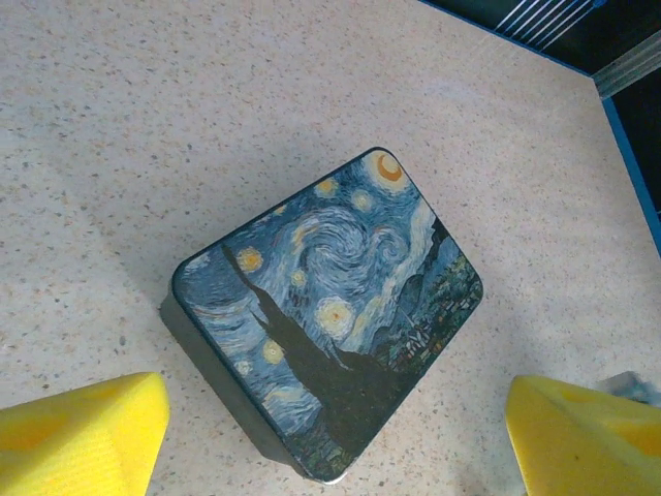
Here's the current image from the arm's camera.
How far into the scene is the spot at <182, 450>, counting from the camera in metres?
About 0.229m from the camera.

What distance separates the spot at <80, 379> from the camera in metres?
The depth is 0.217m.

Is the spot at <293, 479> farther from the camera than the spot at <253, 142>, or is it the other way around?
the spot at <253, 142>

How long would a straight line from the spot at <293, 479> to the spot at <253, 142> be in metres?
Just about 0.243m.

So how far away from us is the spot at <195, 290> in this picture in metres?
I'd estimate 0.188m.

